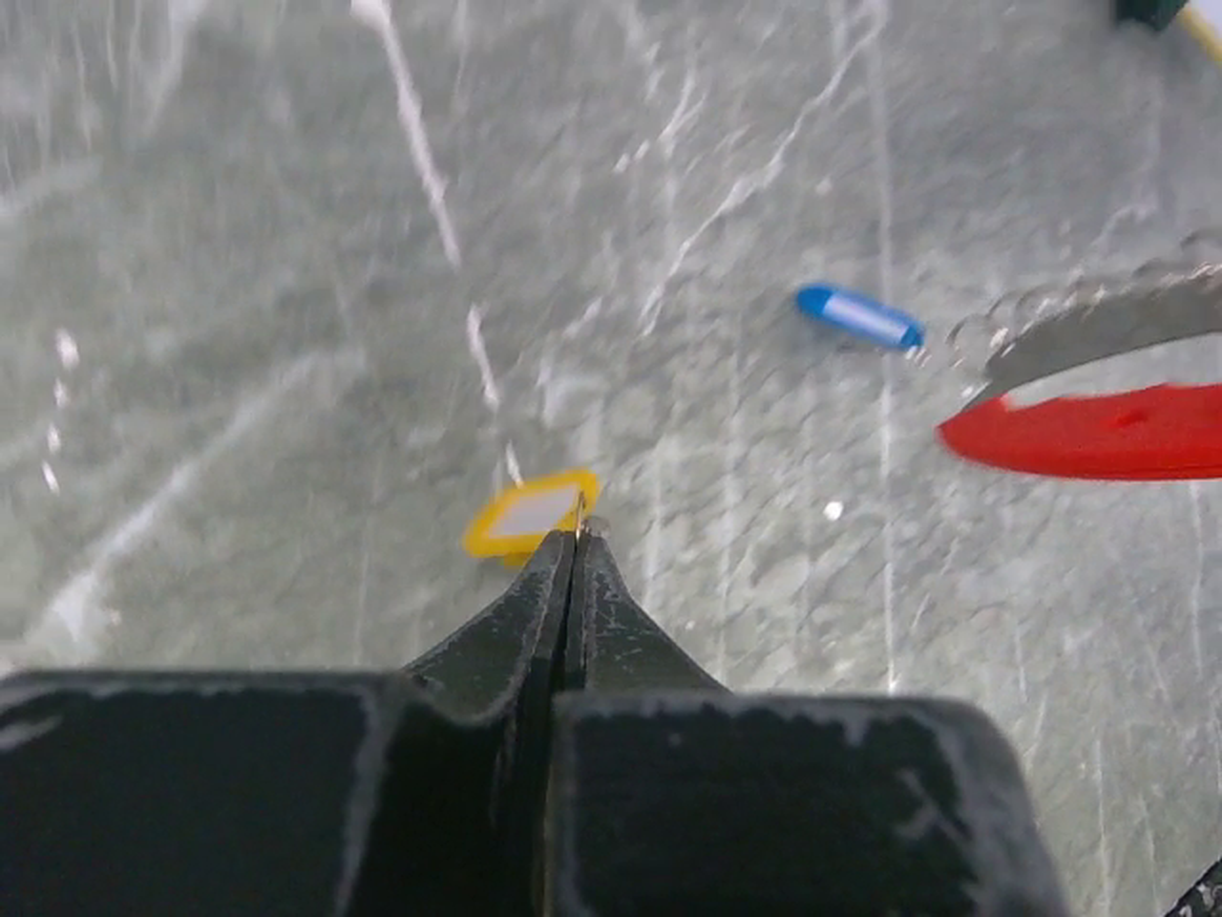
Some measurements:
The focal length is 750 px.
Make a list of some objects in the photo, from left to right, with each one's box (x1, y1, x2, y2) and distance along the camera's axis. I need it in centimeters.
- yellow plastic object: [464, 470, 598, 565]; 20.8 cm
- blue marker cap: [794, 285, 924, 352]; 28.2 cm

